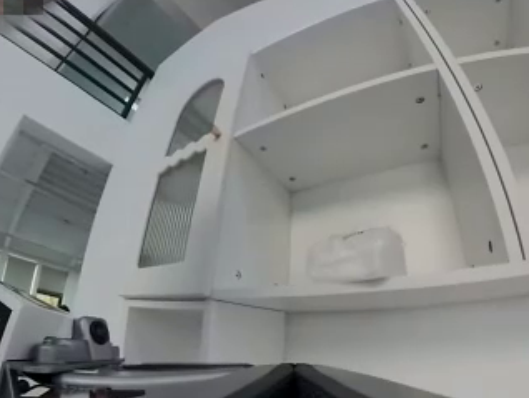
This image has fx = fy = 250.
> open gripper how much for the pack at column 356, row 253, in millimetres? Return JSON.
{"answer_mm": 54}
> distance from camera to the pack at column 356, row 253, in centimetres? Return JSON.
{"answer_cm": 27.1}
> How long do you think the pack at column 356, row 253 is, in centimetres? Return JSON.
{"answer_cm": 11.5}
